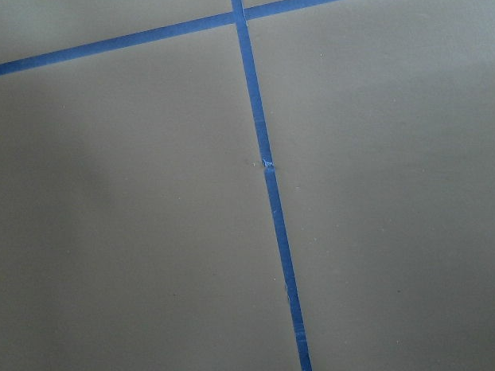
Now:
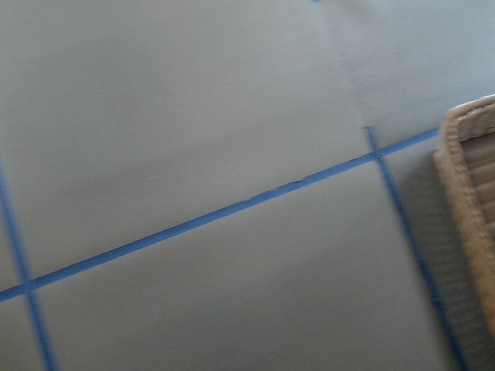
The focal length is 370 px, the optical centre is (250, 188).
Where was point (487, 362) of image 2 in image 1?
out of view
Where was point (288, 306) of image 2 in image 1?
out of view
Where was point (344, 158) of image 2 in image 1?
out of view
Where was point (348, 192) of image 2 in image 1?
out of view
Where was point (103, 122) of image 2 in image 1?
out of view
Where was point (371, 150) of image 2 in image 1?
out of view
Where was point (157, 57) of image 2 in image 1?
out of view
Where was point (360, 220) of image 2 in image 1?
out of view
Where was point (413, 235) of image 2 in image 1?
out of view
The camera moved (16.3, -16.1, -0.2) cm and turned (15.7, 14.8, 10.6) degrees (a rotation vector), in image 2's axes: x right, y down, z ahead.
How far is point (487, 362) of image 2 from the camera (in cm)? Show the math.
Match in image 1: out of view, so can't triangulate
Depth by eye ≈ 40.6 cm
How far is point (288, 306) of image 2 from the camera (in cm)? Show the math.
Match in image 1: out of view, so can't triangulate
Depth by eye ≈ 39.9 cm
